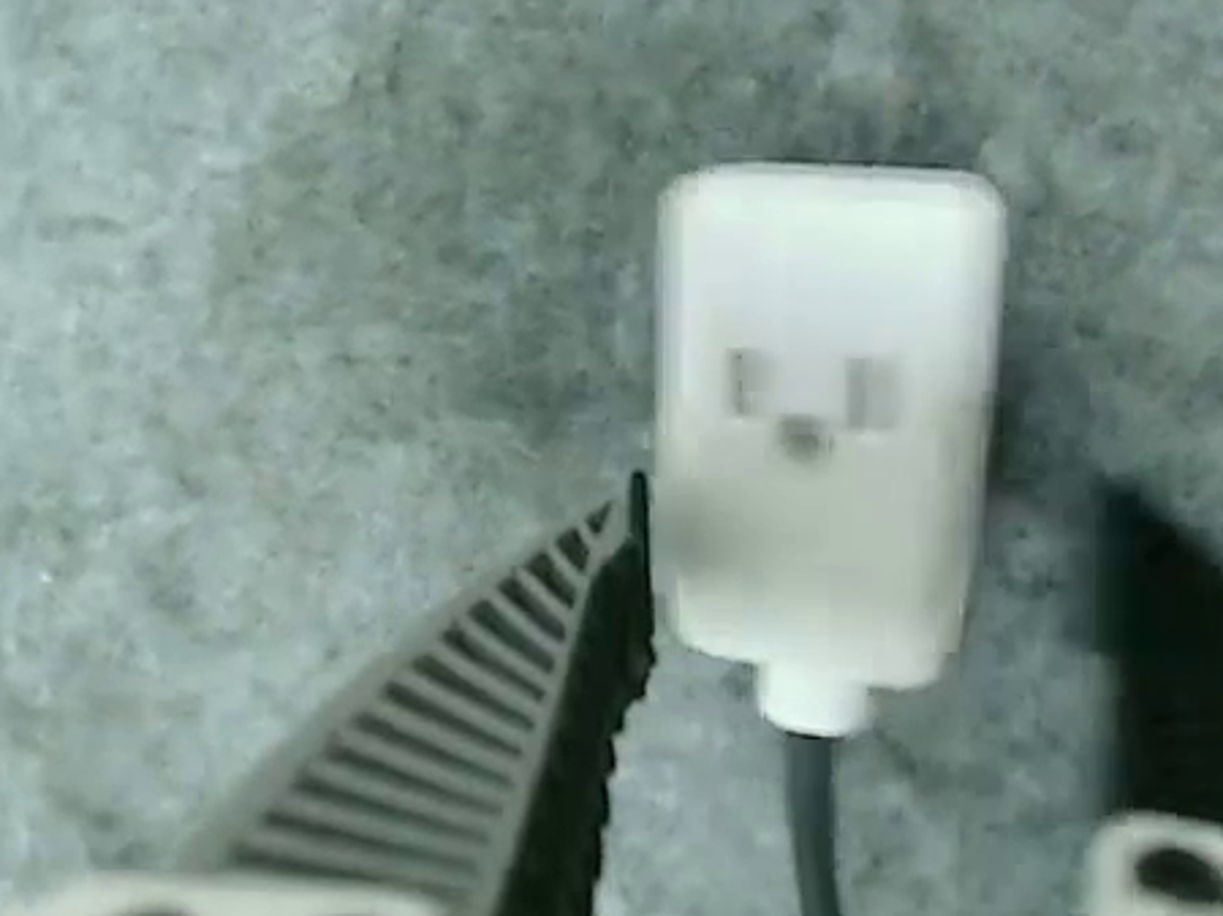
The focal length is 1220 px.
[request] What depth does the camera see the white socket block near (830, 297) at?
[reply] 11.0 cm.
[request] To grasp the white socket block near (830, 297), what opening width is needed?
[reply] It's about 3.1 cm across.
